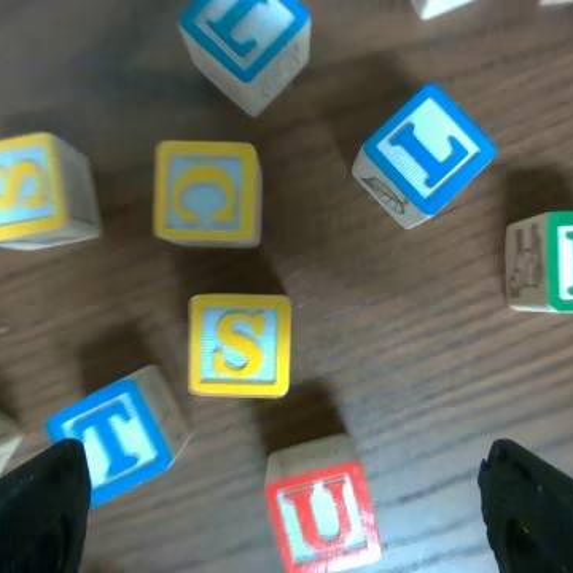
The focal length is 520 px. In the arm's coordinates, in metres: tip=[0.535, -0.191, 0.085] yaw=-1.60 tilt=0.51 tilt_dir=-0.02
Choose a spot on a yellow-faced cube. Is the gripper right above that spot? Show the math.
Yellow-faced cube: pixel (239, 336)
Spot straight below the gripper: (279, 395)
Offset right in the picture ≈ -0.012 m
Offset up in the picture ≈ 0.023 m
Picture right, in the arm's axes = (cos(yaw), sin(yaw)) = (cos(-1.60), sin(-1.60)) = (-0.029, -1.000)
Picture up, in the arm's axes = (-sin(yaw), cos(yaw)) = (1.000, -0.029)
Move = offset right × picture right + offset up × picture up = -0.012 × (-0.029, -1.000) + 0.023 × (1.000, -0.029) = (0.023, 0.011) m
Target = tip + move = (0.535, -0.191) + (0.023, 0.011) = (0.558, -0.180) m
Distance to move = √(0.023² + 0.011²) = 0.025 m
Lined up (within 0.02 m)? 0.025 ≥ 0.02, so no
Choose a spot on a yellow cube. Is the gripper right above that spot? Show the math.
Yellow cube: pixel (27, 175)
Spot straight below the gripper: (279, 395)
Offset right in the picture ≈ -0.077 m
Offset up in the picture ≈ 0.070 m
Picture right, in the arm's axes = (cos(yaw), sin(yaw)) = (cos(-1.60), sin(-1.60)) = (-0.029, -1.000)
Picture up, in the arm's axes = (-sin(yaw), cos(yaw)) = (1.000, -0.029)
Move = offset right × picture right + offset up × picture up = -0.077 × (-0.029, -1.000) + 0.070 × (1.000, -0.029) = (0.072, 0.075) m
Target = tip + move = (0.535, -0.191) + (0.072, 0.075) = (0.607, -0.116) m
Distance to move = √(0.072² + 0.075²) = 0.104 m
Lined up (within 0.02 m)? 0.104 ≥ 0.02, so no
